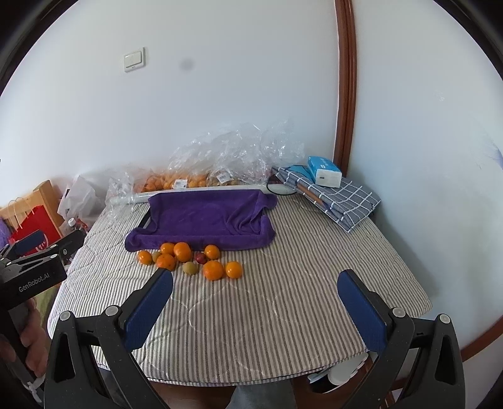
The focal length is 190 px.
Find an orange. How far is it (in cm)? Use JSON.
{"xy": [213, 269], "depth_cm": 35.7}
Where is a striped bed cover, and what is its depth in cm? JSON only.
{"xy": [276, 322], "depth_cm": 28.8}
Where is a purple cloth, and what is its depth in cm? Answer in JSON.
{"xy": [226, 219], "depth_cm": 50.3}
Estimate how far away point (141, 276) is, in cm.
35.9
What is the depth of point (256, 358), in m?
0.236
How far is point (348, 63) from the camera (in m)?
0.514
